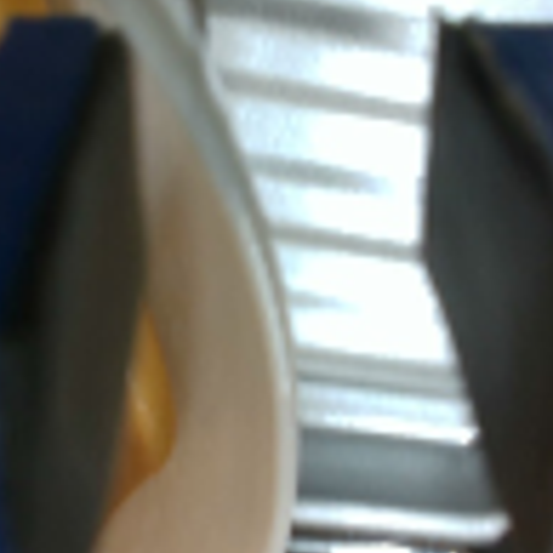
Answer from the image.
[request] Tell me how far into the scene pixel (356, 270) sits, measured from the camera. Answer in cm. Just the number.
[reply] 21.7
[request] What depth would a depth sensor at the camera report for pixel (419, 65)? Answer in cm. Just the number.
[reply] 19.6
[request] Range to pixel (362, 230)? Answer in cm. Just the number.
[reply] 21.3
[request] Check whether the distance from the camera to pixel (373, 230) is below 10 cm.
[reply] nope
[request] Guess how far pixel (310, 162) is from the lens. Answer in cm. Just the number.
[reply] 20.6
